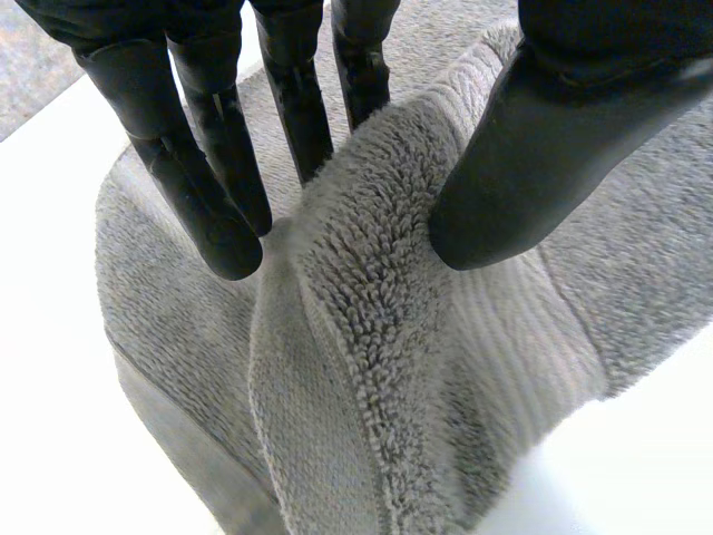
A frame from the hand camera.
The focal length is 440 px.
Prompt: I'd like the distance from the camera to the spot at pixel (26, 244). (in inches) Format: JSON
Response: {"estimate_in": 13.4}

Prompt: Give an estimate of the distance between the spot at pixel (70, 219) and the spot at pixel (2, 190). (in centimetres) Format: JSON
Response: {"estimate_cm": 14.6}

